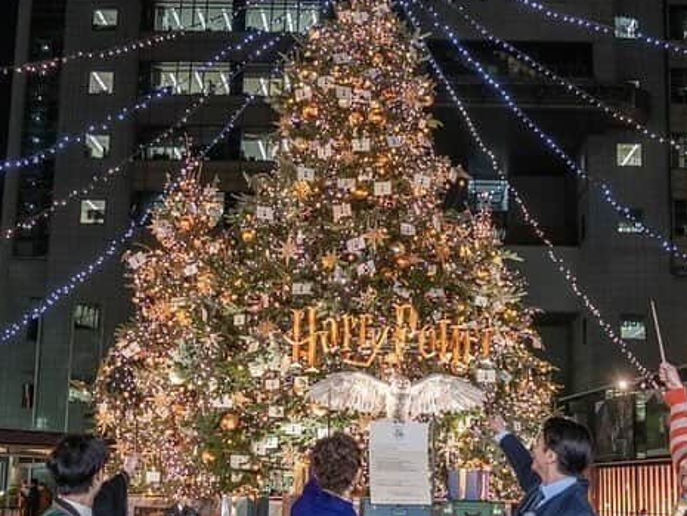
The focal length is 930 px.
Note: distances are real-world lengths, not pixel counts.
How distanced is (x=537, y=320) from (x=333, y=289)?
2607 cm

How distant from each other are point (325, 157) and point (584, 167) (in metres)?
27.7

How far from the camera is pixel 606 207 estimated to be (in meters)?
36.5

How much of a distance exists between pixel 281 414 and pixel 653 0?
110 feet

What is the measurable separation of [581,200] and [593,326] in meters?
5.84

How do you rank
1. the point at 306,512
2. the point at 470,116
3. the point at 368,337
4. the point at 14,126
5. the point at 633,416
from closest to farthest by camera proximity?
the point at 306,512 → the point at 368,337 → the point at 633,416 → the point at 470,116 → the point at 14,126

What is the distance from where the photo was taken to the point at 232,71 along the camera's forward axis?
130 ft

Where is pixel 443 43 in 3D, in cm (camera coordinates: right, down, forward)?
(396, -837, 3709)

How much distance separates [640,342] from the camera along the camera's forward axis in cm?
3530

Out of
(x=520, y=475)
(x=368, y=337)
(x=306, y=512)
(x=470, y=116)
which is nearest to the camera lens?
(x=306, y=512)

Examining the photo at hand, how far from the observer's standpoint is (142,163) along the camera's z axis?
128ft

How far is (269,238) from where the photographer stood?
1253 cm

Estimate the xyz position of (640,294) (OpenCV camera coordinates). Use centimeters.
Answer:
(1172, 146, 3632)

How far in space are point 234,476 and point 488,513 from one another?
433 cm

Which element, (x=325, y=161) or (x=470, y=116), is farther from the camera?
(x=470, y=116)

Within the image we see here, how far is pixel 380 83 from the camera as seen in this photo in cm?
1291

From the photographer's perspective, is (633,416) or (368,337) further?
(633,416)

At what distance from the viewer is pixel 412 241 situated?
1242 centimetres

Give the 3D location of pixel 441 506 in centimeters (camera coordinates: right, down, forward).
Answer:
(91, 231, 850)

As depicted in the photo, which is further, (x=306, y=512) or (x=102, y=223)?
(x=102, y=223)

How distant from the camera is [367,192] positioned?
1231 centimetres

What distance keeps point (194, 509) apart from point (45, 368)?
2969 centimetres

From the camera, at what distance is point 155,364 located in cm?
1850
